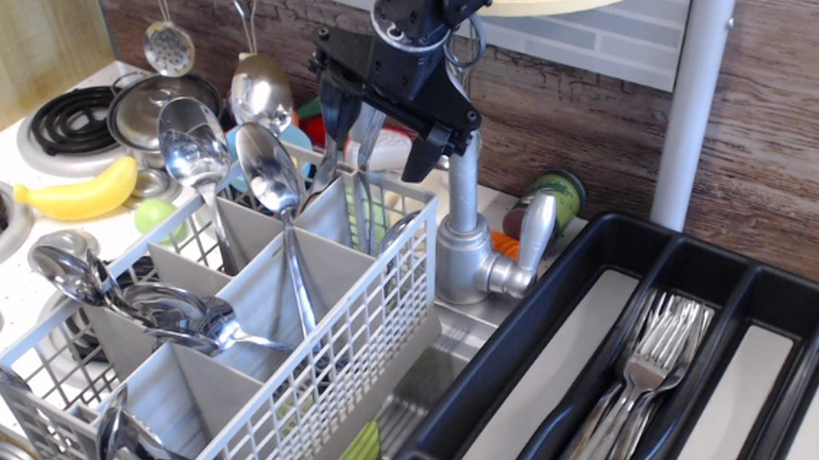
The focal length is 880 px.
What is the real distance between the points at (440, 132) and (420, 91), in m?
0.025
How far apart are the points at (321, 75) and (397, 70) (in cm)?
6.3
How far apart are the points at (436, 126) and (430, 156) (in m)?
0.018
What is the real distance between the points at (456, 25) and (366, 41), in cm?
7.5
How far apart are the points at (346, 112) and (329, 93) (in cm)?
2.5
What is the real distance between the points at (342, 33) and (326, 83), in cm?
2.8
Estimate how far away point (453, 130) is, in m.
0.493
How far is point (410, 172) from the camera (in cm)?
51.9
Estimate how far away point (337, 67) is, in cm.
48.4
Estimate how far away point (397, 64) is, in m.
0.452
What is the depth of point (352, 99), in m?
0.512
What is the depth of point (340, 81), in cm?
48.6
